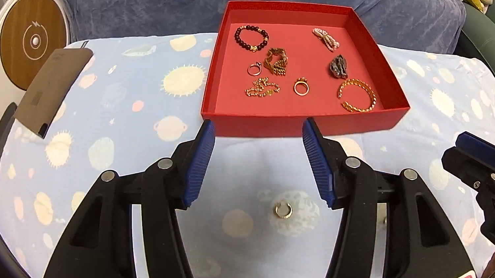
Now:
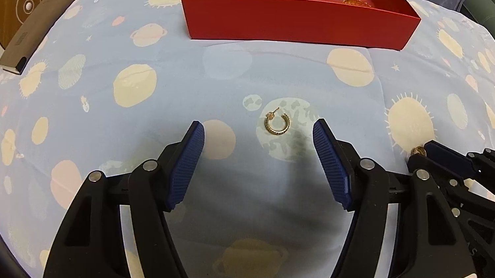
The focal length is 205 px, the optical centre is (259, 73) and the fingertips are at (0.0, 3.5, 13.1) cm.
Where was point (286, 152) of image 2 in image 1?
[289, 229]
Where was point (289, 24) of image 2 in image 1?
[294, 129]
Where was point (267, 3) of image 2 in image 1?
[276, 120]
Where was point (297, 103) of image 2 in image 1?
[298, 195]
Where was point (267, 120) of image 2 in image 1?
[276, 208]
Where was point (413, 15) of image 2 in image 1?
[403, 106]
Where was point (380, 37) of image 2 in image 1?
[372, 126]
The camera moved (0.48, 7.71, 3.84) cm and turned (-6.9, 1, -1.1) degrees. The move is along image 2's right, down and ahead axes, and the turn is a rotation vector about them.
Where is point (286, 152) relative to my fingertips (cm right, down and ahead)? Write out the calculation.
Same point in image 1: (289, 229)
Lens distortion: too large to triangulate
Depth ≈ 13.1 cm
Right of the camera ≈ 1.8 cm
Down from the camera ≈ 5.3 cm
Offset = (right, down, depth) - fingertips = (1.8, 5.3, 13.1) - (0.0, 3.5, 13.1) = (1.8, 1.8, 0.0) cm
Is that point where the fingertips would close? maybe
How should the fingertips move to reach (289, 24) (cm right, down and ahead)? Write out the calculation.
Same point in image 1: (294, 129)
Lens distortion: small
Corrected for the turn = (294, 129) rotated by (6.9, -1, 1.1) degrees = (289, 104)
Parallax in y = 104 - 24 = 80 px
Pixels from centre = 104 - 73 = 31 px
Depth = (focal length · move down - pixels from centre · move ahead) / parallax = (205 · 7.71 - 31 · 3.84) / 80 = (1580.55 - 119.04) / 80 = 1461.51 / 80 = 18.3 cm
Right of the camera ≈ 2.7 cm
Down from the camera ≈ -4.5 cm
Offset = (right, down, depth) - fingertips = (2.7, -4.5, 18.3) - (0.0, 3.5, 13.1) = (2.7, -8.0, 5.2) cm
Is that point where the fingertips would close? no
